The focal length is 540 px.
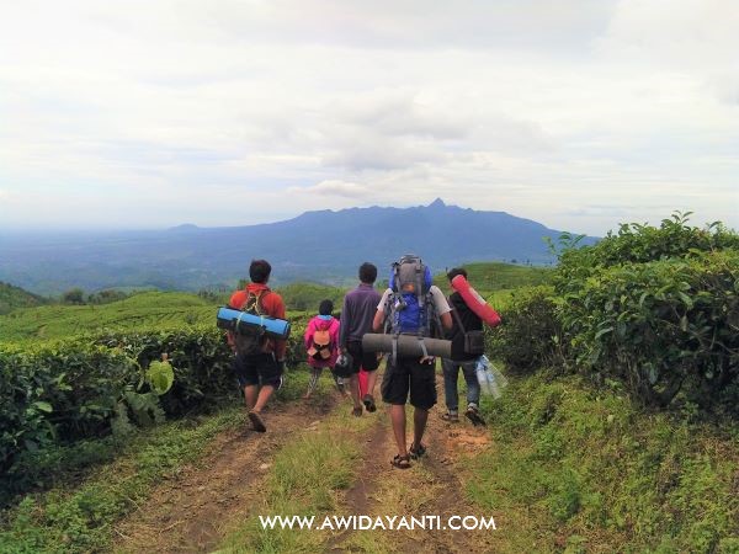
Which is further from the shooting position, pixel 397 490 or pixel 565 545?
pixel 397 490

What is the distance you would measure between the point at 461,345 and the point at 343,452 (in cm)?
224

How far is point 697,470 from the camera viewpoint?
12.5ft

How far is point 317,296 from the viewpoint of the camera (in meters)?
54.2

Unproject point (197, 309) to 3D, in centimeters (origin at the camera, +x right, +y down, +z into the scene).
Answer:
(-1056, 201, 3300)

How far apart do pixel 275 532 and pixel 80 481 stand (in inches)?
92.8

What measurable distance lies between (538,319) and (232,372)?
15.5ft

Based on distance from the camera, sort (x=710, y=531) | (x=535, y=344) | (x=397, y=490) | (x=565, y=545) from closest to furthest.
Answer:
(x=710, y=531), (x=565, y=545), (x=397, y=490), (x=535, y=344)

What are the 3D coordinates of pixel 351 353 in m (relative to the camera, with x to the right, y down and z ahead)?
(-0.25, 1.07, 7.44)

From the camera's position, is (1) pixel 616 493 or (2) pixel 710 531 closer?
(2) pixel 710 531

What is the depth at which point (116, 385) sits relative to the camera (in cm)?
640

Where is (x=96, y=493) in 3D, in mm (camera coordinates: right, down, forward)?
(-2541, 2014, 5000)

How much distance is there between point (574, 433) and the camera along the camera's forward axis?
5297 millimetres

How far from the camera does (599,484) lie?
450 cm

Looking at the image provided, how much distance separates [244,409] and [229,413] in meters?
0.30

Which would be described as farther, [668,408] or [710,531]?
[668,408]

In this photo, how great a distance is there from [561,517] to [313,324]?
17.0ft

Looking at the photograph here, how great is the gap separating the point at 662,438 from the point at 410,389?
240cm

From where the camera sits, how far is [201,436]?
6.59 metres

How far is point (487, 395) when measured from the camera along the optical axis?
7766 millimetres

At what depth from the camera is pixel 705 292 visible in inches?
153

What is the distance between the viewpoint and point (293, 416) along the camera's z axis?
8164 mm

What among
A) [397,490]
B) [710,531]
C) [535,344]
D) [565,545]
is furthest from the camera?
[535,344]
